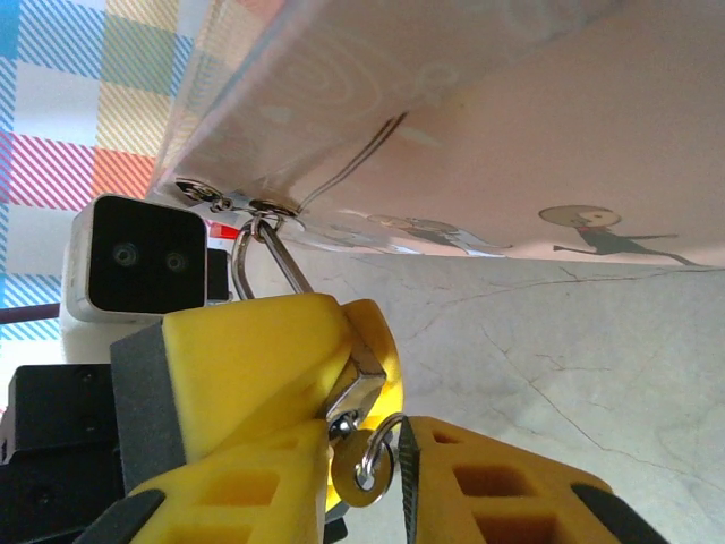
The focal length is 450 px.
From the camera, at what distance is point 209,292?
17.6 centimetres

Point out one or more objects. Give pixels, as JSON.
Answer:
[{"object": "key", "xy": [354, 482]}]

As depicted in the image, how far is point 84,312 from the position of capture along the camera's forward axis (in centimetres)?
14.5

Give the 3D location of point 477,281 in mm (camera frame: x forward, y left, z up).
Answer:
(182, -49, -3)

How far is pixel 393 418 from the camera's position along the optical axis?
4.15 inches

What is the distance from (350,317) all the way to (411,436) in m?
0.031

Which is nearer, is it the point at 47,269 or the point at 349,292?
the point at 349,292

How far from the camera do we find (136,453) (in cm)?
9.6

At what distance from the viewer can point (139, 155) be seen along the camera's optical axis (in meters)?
0.615

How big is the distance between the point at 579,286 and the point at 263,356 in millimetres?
106

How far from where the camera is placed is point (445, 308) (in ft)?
0.648

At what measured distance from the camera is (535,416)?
0.153m

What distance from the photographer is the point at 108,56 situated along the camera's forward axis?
585 mm

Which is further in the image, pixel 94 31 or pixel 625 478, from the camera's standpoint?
pixel 94 31

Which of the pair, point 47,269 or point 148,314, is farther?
point 47,269

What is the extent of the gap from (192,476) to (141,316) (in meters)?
0.101

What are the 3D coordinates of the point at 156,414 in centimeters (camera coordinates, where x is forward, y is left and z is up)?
(9.1, 4.1, -2.9)

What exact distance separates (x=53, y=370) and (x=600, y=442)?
0.522ft
